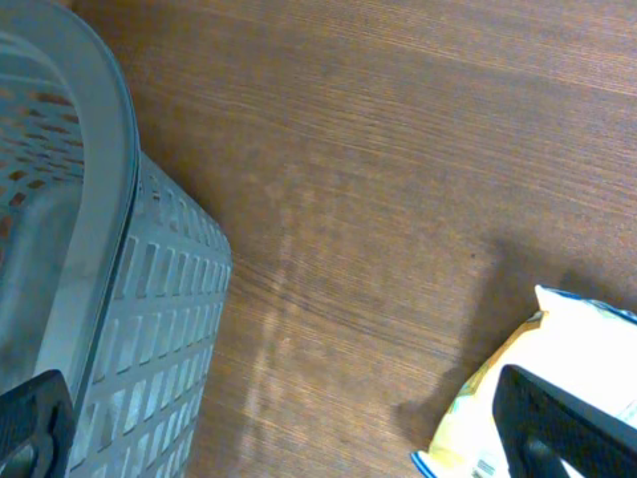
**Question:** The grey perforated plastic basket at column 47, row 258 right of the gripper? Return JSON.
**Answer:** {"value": false}

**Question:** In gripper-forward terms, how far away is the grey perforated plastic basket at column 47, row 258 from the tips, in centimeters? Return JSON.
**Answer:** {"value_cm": 31.2}

